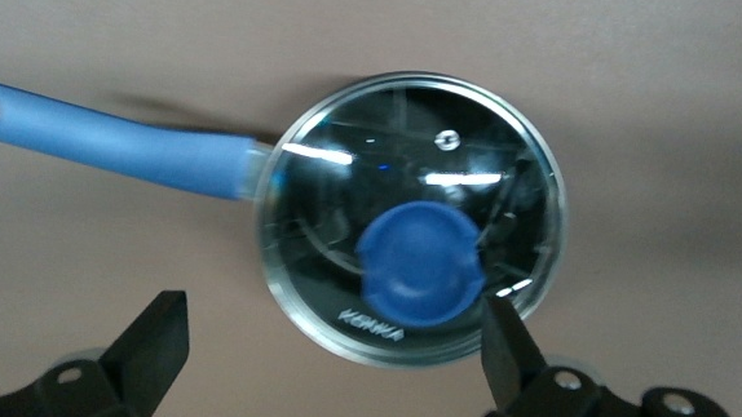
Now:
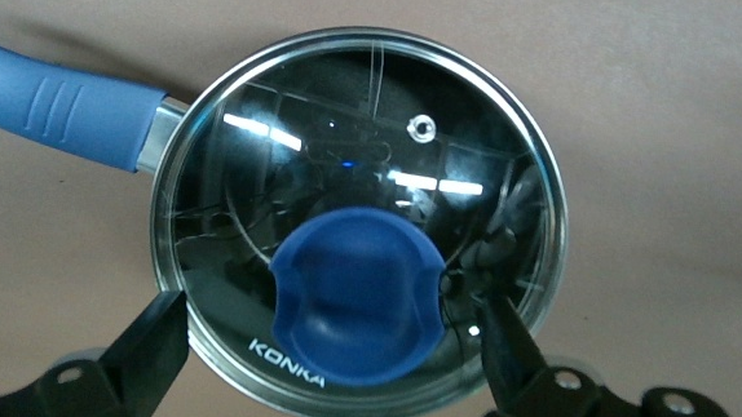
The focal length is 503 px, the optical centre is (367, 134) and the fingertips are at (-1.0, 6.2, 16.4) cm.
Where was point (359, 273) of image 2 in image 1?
[421, 246]
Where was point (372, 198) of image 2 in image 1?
[419, 194]
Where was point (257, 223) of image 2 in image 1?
[324, 224]
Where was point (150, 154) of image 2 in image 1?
[246, 185]
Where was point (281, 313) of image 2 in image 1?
[370, 281]
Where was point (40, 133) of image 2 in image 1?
[169, 180]
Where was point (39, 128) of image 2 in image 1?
[168, 177]
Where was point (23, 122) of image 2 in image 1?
[156, 173]
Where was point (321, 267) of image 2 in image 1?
[394, 246]
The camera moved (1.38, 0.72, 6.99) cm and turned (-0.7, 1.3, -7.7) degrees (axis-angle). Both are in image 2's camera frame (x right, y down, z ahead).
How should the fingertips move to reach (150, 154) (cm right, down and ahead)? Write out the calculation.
In image 1: (246, 185)
Lens distortion: small
With the camera's turn undone = (246, 185) rotated by (0.7, -1.3, 7.7) degrees = (229, 162)
Disparity in x = 229 - 150 = 79 px
Pixels from centre = 229 - 367 = -138 px
Depth = (focal length * move right - pixels from centre * move ahead) / disparity = (503 * 1.38 - (-138) * 6.99) / 79 = (694.14 - (-964.62)) / 79 = 1658.76 / 79 = 21.0 cm
Right of the camera = (x - centre x) * depth / focal length = (150 - 367) * 21.0 / 503 = -9.1 cm
Down from the camera = (y - centre y) * depth / focal length = (154 - 134) * 21.0 / 503 = 0.8 cm
Offset = (right, down, depth) - fingertips = (-9.1, 0.8, 21.0) - (-1.0, 6.2, 16.4) = (-8.1, -5.4, 4.6) cm
Between the fingers? no
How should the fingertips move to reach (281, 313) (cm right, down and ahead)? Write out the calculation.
In image 1: (370, 281)
Lens distortion: small
With the camera's turn undone = (370, 281) rotated by (0.7, -1.3, 7.7) degrees = (339, 273)
Disparity in x = 339 - 281 = 58 px
Pixels from centre = 339 - 367 = -28 px
Depth = (focal length * move right - pixels from centre * move ahead) / disparity = (503 * 1.38 - (-28) * 6.99) / 58 = (694.14 - (-195.72)) / 58 = 889.86 / 58 = 15.3 cm
Right of the camera = (x - centre x) * depth / focal length = (281 - 367) * 15.3 / 503 = -2.6 cm
Down from the camera = (y - centre y) * depth / focal length = (313 - 134) * 15.3 / 503 = 5.4 cm
Offset = (right, down, depth) - fingertips = (-2.6, 5.4, 15.3) - (-1.0, 6.2, 16.4) = (-1.6, -0.8, -1.1) cm
Between the fingers? yes
